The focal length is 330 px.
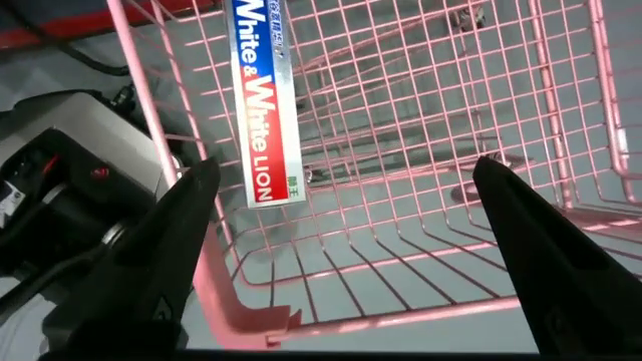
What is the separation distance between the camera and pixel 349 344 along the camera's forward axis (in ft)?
3.143

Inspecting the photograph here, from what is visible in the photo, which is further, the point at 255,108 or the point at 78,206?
the point at 78,206

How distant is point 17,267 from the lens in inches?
29.00

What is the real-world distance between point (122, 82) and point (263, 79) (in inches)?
30.55

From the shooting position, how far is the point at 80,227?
0.701 m

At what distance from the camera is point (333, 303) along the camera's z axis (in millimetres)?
959

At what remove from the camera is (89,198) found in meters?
0.695

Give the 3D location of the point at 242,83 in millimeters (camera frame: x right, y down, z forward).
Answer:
(-58, -78, 254)

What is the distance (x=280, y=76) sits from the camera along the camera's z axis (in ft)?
0.875

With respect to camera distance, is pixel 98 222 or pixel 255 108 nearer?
pixel 255 108

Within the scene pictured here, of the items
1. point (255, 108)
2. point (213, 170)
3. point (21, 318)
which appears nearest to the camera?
point (213, 170)

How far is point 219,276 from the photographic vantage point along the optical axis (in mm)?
215

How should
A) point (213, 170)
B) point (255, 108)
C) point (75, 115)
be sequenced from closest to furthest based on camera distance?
1. point (213, 170)
2. point (255, 108)
3. point (75, 115)

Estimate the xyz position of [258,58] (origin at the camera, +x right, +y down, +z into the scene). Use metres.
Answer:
(-0.047, -0.101, 0.260)

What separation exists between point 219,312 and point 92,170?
636mm

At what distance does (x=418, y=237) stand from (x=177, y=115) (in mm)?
739

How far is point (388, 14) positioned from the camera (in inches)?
33.99

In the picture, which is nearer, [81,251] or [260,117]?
[260,117]

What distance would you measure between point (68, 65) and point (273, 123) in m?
0.888

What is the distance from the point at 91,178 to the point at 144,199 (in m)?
0.117

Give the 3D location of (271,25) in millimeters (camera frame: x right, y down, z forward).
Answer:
(-37, -129, 263)

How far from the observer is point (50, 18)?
2.552 ft

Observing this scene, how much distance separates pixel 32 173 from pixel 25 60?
36.1 cm
